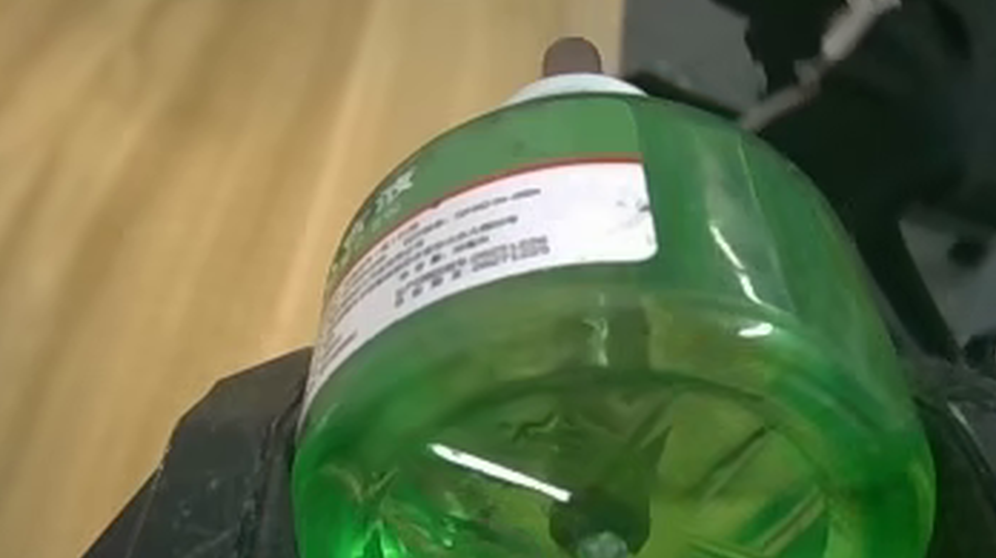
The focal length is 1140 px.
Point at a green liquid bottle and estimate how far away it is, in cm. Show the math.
Pixel: (613, 476)
Edges: (315, 350), (930, 470)
Apparent size = √((930 - 315)² + (470 - 350)²) = 627 px
True size ≈ 4.1 cm
Distance = focal length × true size / apparent size = 1140 × 4.1 / 627 = 7.5 cm
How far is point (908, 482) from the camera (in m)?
0.071
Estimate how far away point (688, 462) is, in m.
0.072
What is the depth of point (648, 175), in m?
0.075
